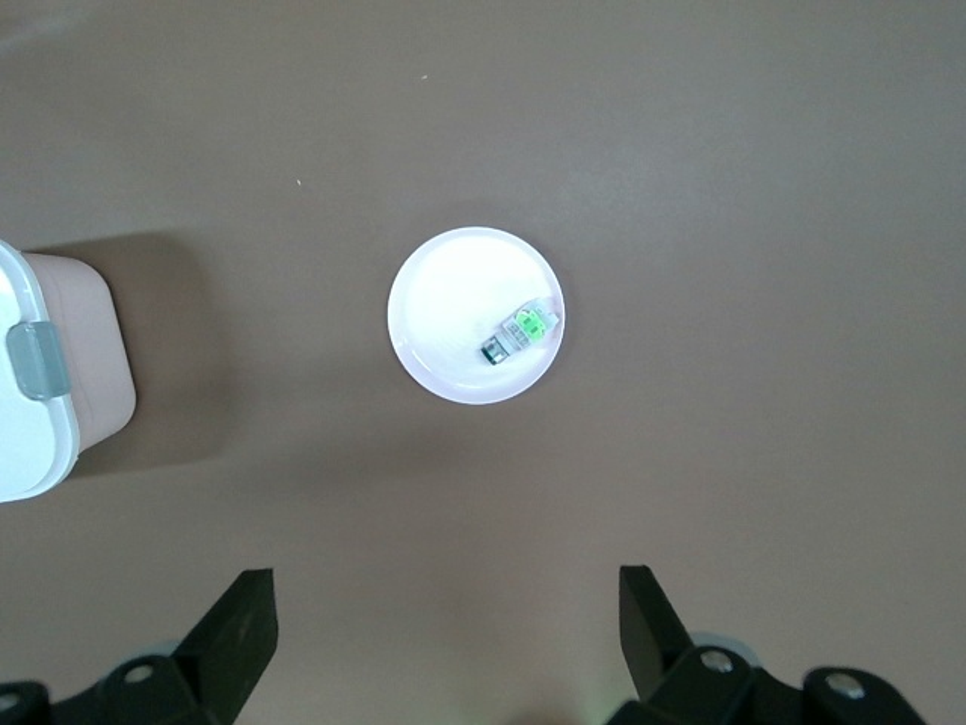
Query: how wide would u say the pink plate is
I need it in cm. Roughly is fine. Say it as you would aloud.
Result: Eighteen centimetres
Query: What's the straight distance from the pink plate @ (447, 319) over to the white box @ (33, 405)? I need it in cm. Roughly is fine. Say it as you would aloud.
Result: Thirty-eight centimetres
